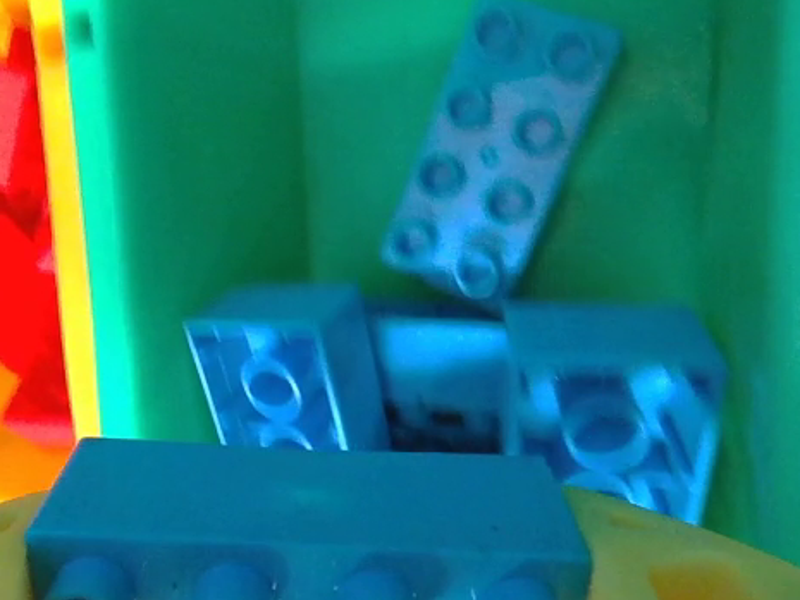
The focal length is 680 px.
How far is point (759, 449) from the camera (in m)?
0.084
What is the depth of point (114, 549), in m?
0.071
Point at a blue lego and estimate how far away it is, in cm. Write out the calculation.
Location: (190, 564)
Opposite edges: (28, 562), (589, 562)
Size in the image = 589 - 28 = 561 px
Actual size ≈ 5.9 cm
Distance = focal length · actual size / size in the image = 680 · 5.9 / 561 = 7.2 cm
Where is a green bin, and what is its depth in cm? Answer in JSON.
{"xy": [267, 14], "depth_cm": 16.7}
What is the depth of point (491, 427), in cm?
14.6
